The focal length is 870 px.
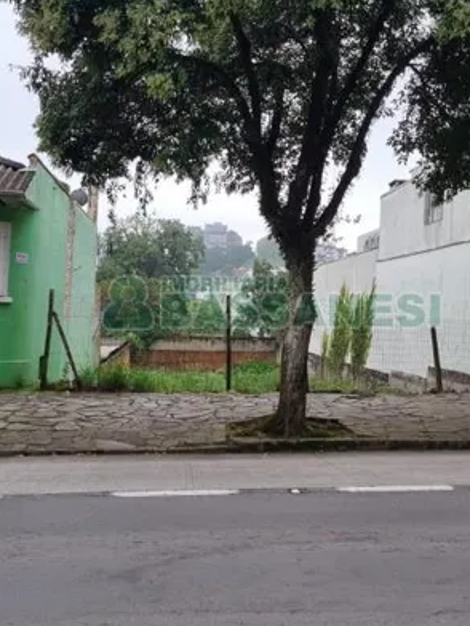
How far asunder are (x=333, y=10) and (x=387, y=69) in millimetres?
1822

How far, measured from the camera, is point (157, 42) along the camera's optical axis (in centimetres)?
837

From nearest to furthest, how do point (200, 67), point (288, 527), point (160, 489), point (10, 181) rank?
1. point (288, 527)
2. point (160, 489)
3. point (200, 67)
4. point (10, 181)

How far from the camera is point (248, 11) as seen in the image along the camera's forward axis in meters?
8.78

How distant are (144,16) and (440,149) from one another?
5.04 metres

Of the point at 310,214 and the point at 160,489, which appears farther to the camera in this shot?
the point at 310,214

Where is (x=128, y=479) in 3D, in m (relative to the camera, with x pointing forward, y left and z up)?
(8.26, 0.99, -1.56)

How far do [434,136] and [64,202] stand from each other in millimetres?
9809

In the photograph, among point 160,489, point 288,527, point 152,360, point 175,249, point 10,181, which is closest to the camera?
point 288,527

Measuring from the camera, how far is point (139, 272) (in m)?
50.2

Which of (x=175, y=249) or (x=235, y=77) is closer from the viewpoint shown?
(x=235, y=77)

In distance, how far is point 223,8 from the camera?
8.39 m

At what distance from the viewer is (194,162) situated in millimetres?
10991

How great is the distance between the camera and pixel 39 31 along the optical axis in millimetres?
9329

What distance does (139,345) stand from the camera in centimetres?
3037

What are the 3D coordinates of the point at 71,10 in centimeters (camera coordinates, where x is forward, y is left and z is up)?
(924, 172, 319)

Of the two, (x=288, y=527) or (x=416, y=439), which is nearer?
(x=288, y=527)

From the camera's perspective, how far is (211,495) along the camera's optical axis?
741 cm

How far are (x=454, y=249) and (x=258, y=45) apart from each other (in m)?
13.3

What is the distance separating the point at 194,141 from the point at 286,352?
9.41ft

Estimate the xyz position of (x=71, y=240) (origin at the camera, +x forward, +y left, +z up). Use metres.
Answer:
(19.97, 3.71, 1.65)

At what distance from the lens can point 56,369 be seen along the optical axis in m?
17.9

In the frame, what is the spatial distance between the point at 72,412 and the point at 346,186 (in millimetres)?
5031
